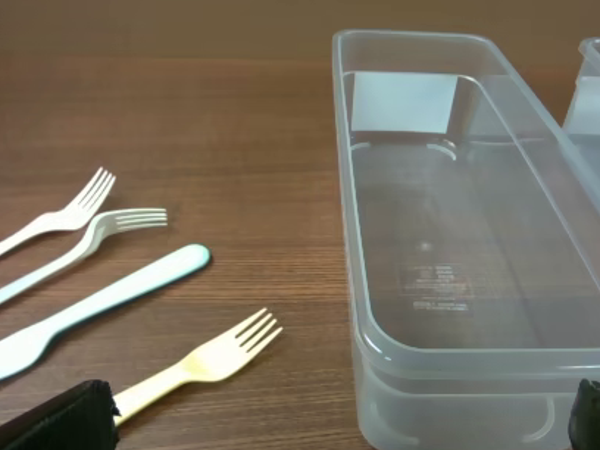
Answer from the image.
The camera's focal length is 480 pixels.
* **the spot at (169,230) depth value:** 35 centimetres
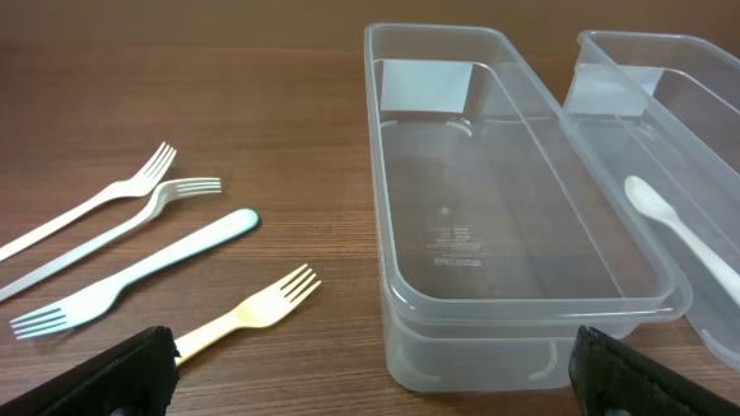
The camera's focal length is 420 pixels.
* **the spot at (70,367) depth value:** 24 centimetres
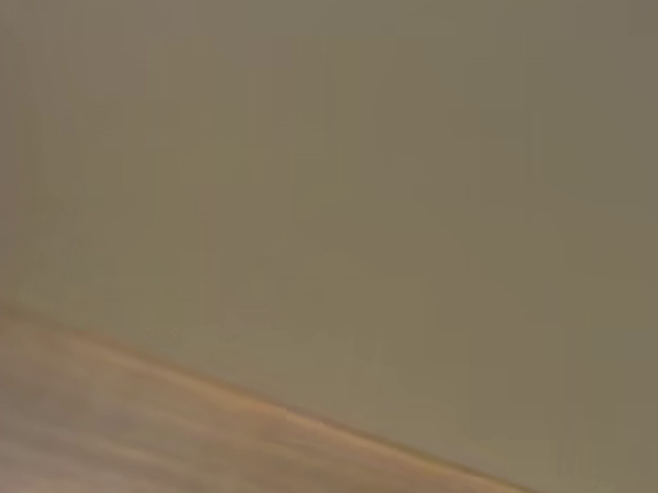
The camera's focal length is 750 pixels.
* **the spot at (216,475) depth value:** 55 centimetres
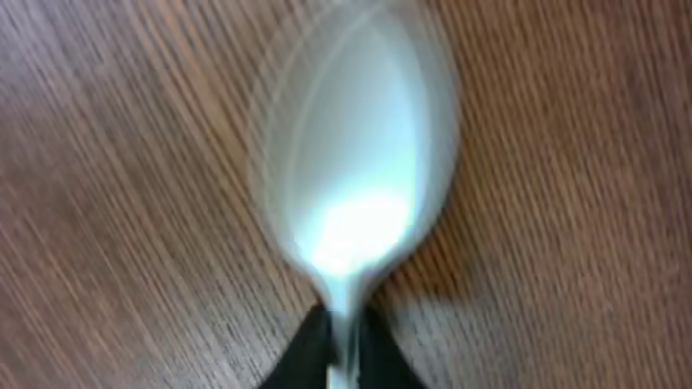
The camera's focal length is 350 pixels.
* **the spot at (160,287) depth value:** 10 centimetres
